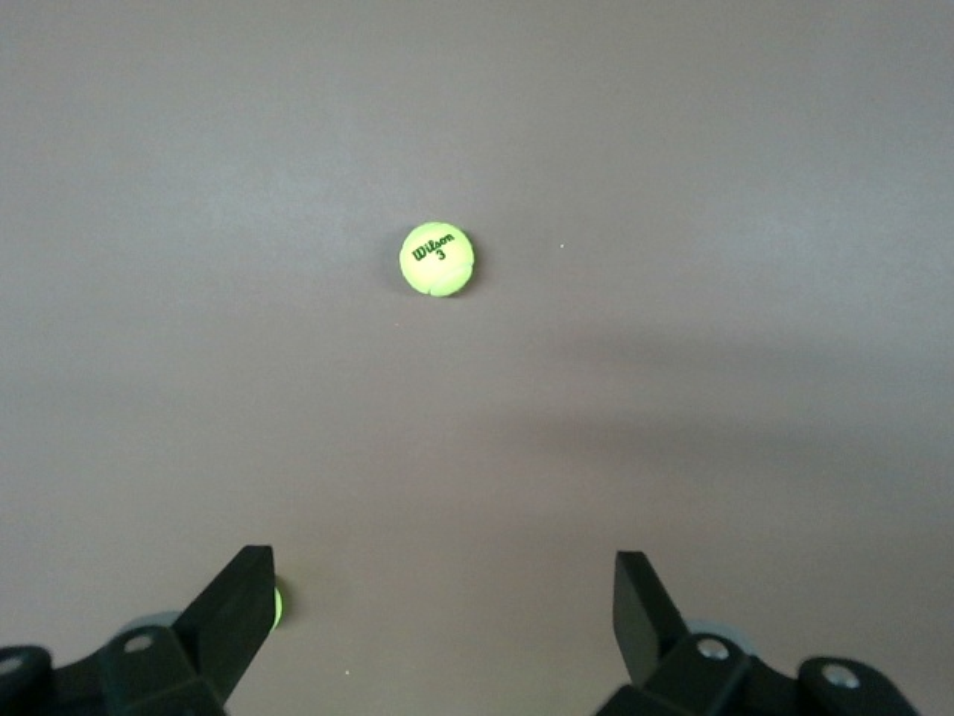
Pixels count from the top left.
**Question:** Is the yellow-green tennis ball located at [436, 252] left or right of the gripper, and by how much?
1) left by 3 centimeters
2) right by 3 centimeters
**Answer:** 1

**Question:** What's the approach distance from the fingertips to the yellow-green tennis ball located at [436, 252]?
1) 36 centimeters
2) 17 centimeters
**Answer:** 1

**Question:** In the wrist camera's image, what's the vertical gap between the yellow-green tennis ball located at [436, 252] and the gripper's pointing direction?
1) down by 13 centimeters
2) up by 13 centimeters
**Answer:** 2

